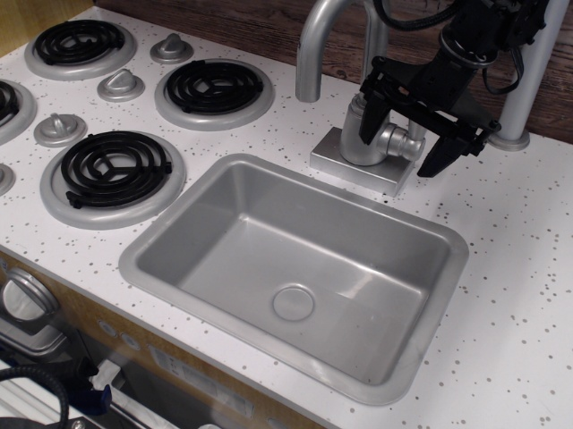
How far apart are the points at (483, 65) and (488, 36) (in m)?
0.021
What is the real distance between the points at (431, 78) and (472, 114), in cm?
4.2
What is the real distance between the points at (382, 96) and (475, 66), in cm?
7.1
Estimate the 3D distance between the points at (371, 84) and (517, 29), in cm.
11.0
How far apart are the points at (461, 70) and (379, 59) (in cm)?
6.2
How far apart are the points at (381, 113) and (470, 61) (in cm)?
7.9
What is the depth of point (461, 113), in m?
0.383
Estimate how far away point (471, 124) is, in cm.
39.7
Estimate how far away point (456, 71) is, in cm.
36.0
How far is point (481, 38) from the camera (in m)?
0.335
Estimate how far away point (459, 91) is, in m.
0.369
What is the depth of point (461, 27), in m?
0.343
